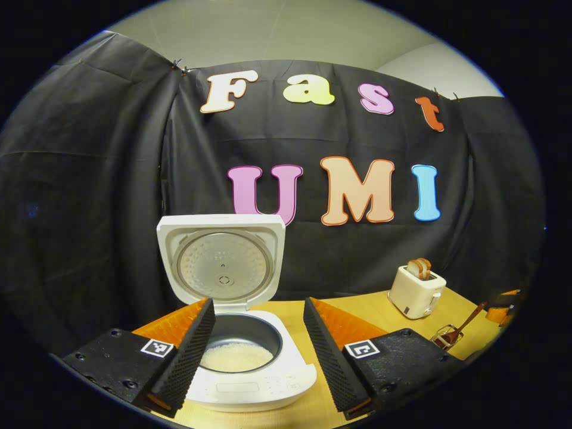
1. How far away does the point at column 299, row 170 sit from the point where this was shot? Tell me briefly.
73.6 centimeters.
2. What distance separates the point at column 216, row 126 from the camera? Answer in a sentence.
That's 74.0 centimeters.
3. 170 centimeters — is the point at column 327, row 108 closer than that to the camera? Answer yes or no.
Yes
4. Is the distance from the camera to the point at column 189, row 242 smaller than the distance from the camera to the point at column 221, row 140? Answer yes or no.
Yes
5. How far off is the point at column 156, row 315 from whoever took this picture? Tell me briefly.
Looks like 56.1 centimeters.
6. How far into the scene is the point at column 309, row 290, counting from the camera? Answer in a sentence.
I'd say 79.6 centimeters.
7. Distance, the point at column 189, row 242 to the point at column 299, row 170? Answer in a sentence.
My estimate is 55.1 centimeters.
